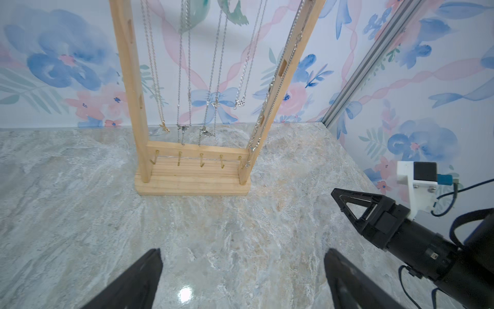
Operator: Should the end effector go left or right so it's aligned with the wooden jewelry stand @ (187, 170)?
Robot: left
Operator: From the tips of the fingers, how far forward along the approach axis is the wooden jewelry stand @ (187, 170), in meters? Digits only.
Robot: 0.284
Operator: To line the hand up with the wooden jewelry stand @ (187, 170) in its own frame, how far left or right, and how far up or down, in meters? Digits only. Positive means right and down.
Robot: [-0.129, 0.118]
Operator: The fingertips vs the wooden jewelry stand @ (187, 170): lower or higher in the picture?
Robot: lower
